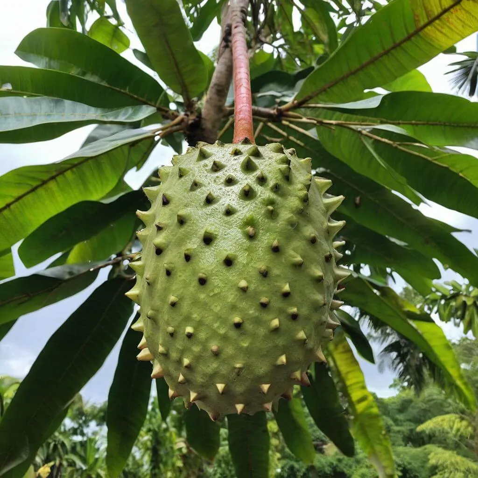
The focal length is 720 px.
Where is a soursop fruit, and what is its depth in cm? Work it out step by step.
Position in the image: (237, 275)
Edges: (216, 418), (249, 143)
Size in the image = √((249 − 216)² + (418 − 143)²) = 277 px
Physical size ≈ 19.5 cm
Depth = focal length × physical size ÷ size in the image = 720 × 19.5 ÷ 277 = 50.7 cm
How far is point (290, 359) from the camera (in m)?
0.502
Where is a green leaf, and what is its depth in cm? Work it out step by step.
Position in the image: (88, 62)
Edges: (25, 37), (161, 91)
Size in the image = √((161 − 25)² + (91 − 37)²) = 146 px
Physical size ≈ 14.7 cm
Depth = focal length × physical size ÷ size in the image = 720 × 14.7 ÷ 146 = 72.5 cm
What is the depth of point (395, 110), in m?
0.705
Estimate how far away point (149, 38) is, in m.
0.665
